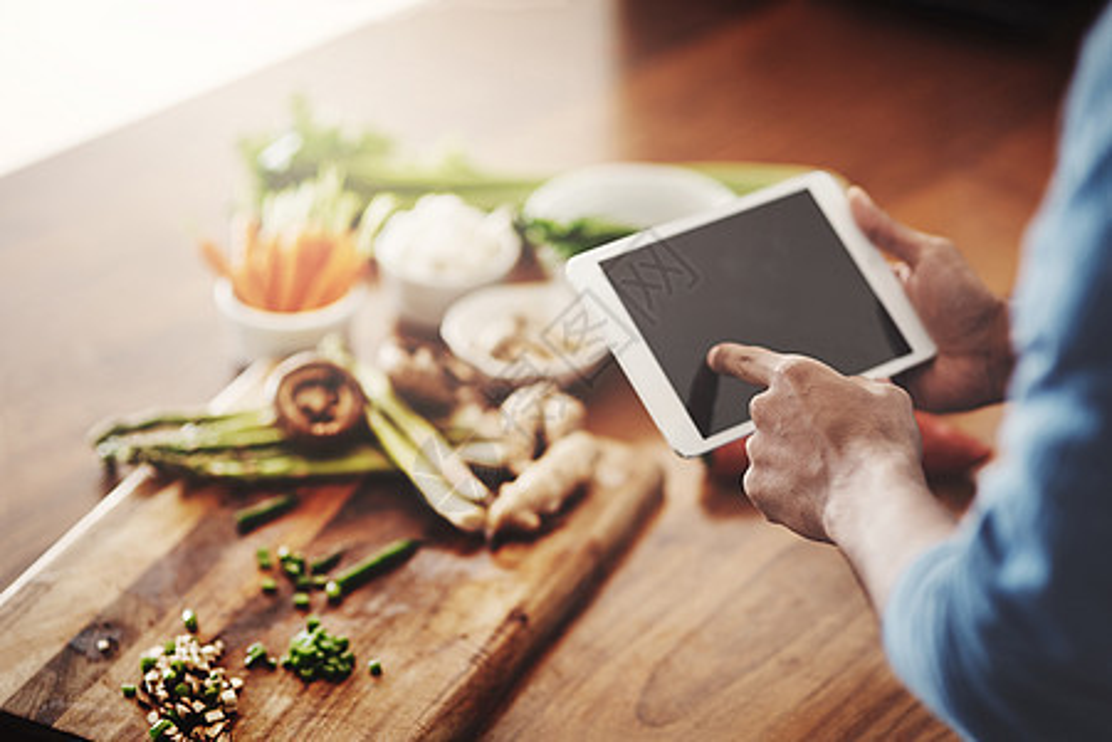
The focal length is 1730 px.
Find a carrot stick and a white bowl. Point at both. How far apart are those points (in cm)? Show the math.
Carrot stick: at (307, 265), depth ≈ 122.7 cm
White bowl: at (626, 194), depth ≈ 133.9 cm
Difference in the image plane ≈ 23.9 cm
Depth difference = 133.9 - 122.7 = 11.2 cm
Total distance = √(difference in the image plane² + depth difference²) = √(23.9² + 11.2²) = 26.4 cm
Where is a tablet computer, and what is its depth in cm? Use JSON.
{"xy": [745, 300], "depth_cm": 104.7}
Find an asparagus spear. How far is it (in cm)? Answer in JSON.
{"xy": [268, 463], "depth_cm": 113.6}
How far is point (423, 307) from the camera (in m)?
1.26
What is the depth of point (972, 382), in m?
1.08
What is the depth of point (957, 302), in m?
1.08
